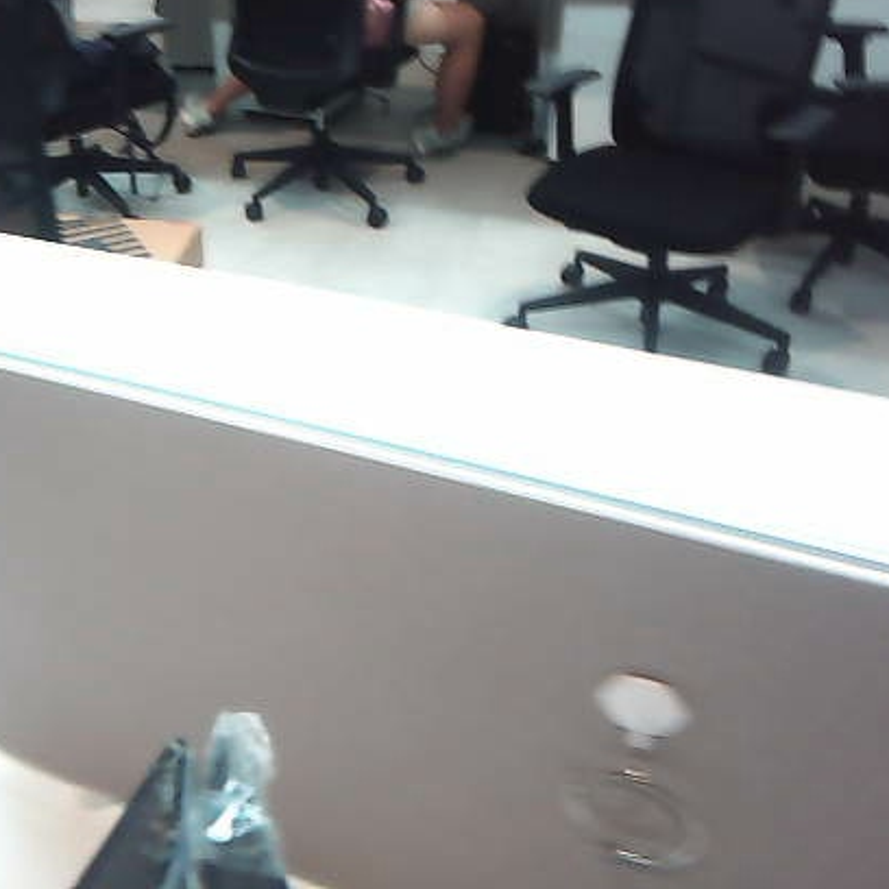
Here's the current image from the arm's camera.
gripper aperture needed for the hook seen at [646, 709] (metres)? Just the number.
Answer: 0.036
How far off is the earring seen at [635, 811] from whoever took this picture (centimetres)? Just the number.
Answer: 44.8
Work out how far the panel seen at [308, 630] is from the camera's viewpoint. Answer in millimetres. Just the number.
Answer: 472
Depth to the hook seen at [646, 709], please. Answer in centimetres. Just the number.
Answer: 40.9
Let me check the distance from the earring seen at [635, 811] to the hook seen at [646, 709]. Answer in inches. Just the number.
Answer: 2.8
